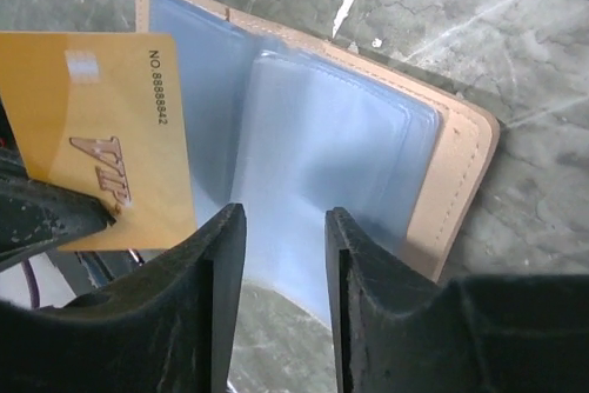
<question>do i go right to grab the thin card at <91, 101>?</question>
<answer>nope</answer>
<question>How far must I push the gripper forward so the fingertips line up with the thin card at <91, 101>? (Unit: inches) Leave out the unit.</question>
<answer>0.8</answer>
